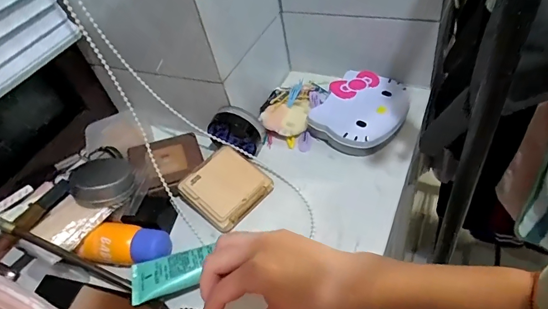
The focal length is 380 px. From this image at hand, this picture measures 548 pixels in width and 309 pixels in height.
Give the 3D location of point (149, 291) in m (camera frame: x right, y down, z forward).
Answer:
(-0.107, 0.118, 0.328)

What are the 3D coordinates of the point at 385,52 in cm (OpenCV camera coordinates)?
(14.8, -13.5, 50.3)

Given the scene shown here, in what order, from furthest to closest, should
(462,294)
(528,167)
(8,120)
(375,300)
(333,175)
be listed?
(528,167) > (8,120) > (333,175) > (462,294) > (375,300)

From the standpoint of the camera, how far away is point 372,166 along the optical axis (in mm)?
423

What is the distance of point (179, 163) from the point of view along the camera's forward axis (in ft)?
1.473

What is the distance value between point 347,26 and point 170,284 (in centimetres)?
36.7

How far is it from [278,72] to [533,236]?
588 mm

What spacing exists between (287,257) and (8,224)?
10.67 inches

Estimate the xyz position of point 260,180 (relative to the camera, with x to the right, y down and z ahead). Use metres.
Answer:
(-0.015, 0.028, 0.415)

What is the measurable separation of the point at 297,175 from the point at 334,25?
209 mm

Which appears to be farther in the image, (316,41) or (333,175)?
(316,41)

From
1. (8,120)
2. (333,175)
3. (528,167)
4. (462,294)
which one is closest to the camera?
(462,294)

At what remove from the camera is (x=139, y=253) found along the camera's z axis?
36.2cm

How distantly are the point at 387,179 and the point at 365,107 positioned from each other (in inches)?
3.55

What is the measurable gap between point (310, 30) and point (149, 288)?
0.373 m

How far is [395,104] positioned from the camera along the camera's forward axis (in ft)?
1.476

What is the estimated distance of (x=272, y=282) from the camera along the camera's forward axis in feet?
0.845

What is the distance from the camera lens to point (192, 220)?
41.3cm

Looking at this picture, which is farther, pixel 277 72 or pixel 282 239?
pixel 277 72

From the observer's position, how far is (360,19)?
47.0cm

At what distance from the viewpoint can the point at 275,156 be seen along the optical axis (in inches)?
17.83

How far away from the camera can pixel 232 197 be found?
1.336 ft

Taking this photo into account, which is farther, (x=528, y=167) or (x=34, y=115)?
(x=528, y=167)
